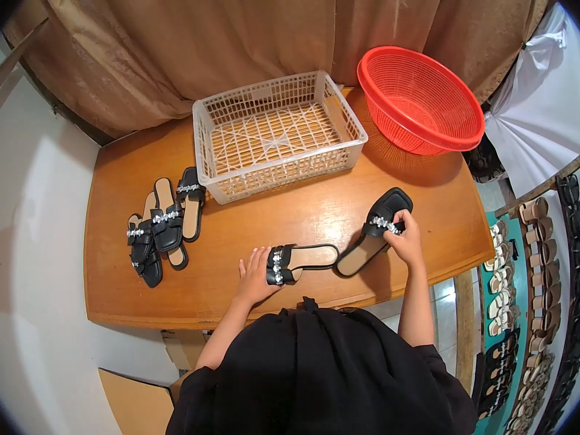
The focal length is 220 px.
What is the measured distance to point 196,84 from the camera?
56.9 cm

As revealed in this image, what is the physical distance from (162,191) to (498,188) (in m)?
2.352

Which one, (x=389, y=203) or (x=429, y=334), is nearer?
(x=429, y=334)

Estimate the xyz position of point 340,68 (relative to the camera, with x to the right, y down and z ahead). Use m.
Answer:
(0.187, -0.555, 0.679)

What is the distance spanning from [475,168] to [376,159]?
4.525 ft

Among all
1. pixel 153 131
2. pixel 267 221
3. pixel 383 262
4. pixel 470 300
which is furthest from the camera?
pixel 470 300

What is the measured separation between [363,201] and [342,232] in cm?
11.6

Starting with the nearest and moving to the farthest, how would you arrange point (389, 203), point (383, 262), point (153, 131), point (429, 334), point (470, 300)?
point (429, 334) → point (389, 203) → point (383, 262) → point (153, 131) → point (470, 300)

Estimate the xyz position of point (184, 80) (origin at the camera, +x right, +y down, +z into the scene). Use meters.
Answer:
(-0.332, -0.428, 0.544)

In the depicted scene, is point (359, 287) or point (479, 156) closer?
point (359, 287)

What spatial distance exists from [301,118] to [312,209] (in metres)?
0.324

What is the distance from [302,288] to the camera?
56.2cm

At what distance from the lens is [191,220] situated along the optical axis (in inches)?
23.52

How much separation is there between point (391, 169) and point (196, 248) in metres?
0.641

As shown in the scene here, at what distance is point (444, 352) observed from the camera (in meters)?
1.031

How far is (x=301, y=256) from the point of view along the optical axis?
0.560 meters

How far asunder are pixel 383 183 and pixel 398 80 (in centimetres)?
46.9

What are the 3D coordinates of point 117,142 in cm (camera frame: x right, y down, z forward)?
(-73.3, -31.6, 70.0)

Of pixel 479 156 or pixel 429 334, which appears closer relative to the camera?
pixel 429 334

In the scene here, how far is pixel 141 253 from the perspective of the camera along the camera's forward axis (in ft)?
1.820

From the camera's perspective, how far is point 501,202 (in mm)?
1376

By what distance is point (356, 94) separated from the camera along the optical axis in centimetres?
71.9

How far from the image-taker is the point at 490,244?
0.551m
